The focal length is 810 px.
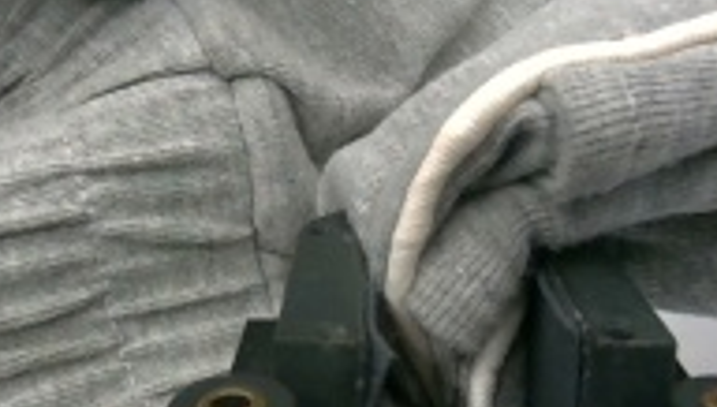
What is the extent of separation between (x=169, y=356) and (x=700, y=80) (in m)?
0.07

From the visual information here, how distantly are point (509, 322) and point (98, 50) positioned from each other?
66 mm

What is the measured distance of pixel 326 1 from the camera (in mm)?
104

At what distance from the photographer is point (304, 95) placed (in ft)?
0.34

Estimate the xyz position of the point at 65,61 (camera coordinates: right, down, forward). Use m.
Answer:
(-0.040, -0.019, 0.113)

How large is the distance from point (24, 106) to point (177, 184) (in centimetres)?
3.1

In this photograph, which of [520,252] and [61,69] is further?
[61,69]

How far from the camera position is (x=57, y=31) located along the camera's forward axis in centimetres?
11.3

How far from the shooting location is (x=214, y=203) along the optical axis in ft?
0.33

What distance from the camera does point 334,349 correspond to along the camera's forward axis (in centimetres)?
6.4

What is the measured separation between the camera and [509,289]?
0.07m

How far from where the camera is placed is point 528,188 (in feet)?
0.24

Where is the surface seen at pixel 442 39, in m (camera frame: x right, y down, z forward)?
(0.010, -0.020, 0.100)

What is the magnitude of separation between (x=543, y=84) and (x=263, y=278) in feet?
0.16

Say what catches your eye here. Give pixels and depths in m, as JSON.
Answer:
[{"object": "piped hem", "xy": [703, 65], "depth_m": 0.067}]

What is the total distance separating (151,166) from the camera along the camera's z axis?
0.321 feet

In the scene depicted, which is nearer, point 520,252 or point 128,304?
point 520,252
